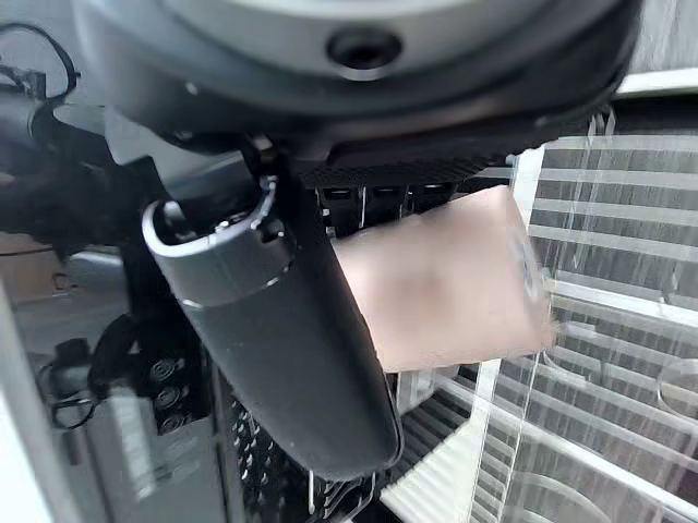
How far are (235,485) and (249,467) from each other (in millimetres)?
18

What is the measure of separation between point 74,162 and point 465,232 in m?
0.194

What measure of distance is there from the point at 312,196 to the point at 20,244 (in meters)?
0.185

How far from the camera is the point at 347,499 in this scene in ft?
1.295

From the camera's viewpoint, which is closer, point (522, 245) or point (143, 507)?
point (522, 245)

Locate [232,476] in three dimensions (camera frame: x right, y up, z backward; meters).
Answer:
(-0.107, -0.187, -0.298)

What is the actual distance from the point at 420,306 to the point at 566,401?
0.607 meters

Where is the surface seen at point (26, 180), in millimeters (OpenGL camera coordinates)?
(-156, 45, -156)

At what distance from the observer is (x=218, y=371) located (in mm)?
261

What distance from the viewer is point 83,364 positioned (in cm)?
19.6

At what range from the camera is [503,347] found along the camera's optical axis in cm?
12.7

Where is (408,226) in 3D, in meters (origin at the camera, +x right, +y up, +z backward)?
(0.023, 0.018, -0.125)

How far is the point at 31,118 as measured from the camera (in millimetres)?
150

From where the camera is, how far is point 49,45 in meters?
0.146

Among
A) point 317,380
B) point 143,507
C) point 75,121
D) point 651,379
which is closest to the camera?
point 317,380

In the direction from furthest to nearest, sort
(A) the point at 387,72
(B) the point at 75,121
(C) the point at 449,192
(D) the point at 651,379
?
(D) the point at 651,379 > (B) the point at 75,121 > (C) the point at 449,192 > (A) the point at 387,72

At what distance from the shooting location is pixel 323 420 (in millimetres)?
73

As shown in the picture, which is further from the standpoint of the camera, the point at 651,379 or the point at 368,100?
the point at 651,379

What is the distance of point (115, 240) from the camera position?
0.621ft

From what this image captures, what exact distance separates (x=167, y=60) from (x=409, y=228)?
0.096 meters

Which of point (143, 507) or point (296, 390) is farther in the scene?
point (143, 507)

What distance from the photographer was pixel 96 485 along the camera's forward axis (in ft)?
0.706

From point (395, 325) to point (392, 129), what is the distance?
0.312 feet
